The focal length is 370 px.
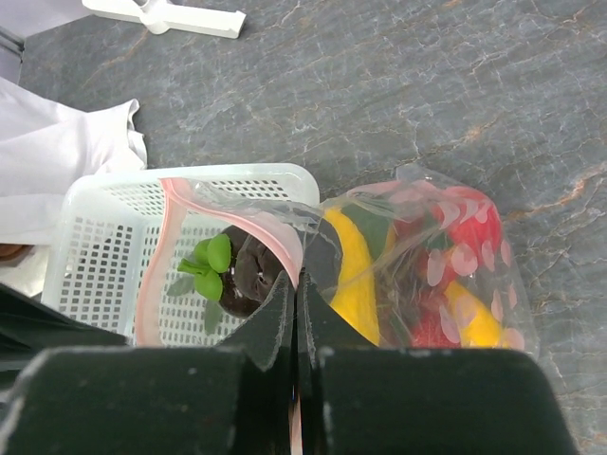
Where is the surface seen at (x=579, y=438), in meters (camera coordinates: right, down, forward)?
(0.242, 0.184, 0.321)

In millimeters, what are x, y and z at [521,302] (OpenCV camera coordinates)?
(204, 69, 341)

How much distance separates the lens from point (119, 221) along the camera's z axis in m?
0.518

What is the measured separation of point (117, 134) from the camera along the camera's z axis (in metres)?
0.582

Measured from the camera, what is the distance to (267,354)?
0.071 m

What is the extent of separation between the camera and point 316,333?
85 mm

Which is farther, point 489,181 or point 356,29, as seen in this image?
point 356,29

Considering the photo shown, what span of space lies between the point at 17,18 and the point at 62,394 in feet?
3.272

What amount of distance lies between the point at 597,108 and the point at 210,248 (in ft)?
1.295

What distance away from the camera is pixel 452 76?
421 mm

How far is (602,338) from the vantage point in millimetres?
328

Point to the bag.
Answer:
[474,257]

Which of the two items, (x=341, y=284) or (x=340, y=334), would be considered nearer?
(x=340, y=334)

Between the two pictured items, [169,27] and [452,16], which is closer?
[452,16]

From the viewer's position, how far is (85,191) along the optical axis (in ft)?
1.533

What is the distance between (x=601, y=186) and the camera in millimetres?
349

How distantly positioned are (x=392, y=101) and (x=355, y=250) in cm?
27.9

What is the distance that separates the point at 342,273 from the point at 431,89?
1.001 feet
